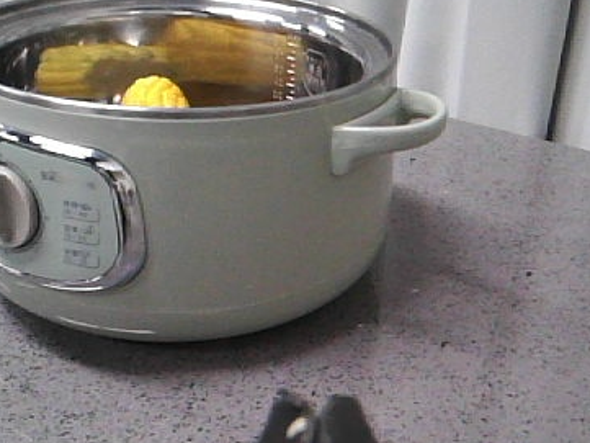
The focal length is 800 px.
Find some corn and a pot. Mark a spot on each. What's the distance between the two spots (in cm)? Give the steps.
Corn: pixel (151, 90), depth ≈ 47.9 cm
Pot: pixel (223, 216), depth ≈ 35.6 cm
Difference across the image ≈ 9.7 cm
Depth difference = 47.9 − 35.6 = 12.3 cm
Distance = √(difference across the image² + depth difference²) = √(9.7² + 12.3²) = 15.7 cm
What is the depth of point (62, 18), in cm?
49.5
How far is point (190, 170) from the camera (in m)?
0.34
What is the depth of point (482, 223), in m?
0.55
